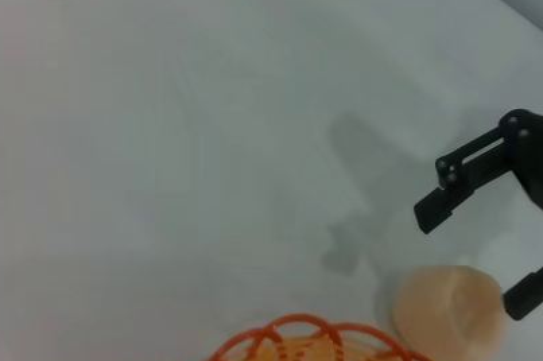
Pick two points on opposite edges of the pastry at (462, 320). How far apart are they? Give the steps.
Actual size ≈ 5.9 cm
Edge pixels: (401, 289), (500, 339)
Size in pixels = sqrt((500 - 401)^2 + (339 - 289)^2) = 111 px
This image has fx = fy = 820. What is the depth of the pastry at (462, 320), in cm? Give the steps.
Depth = focal length * actual size / size in pixels = 820 * 5.9 / 111 = 43.6 cm
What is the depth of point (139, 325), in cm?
37.8
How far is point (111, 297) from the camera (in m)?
0.381
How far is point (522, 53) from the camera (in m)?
0.799
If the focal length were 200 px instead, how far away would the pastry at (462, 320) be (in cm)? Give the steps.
Depth = focal length * actual size / size in pixels = 200 * 5.9 / 111 = 10.6 cm
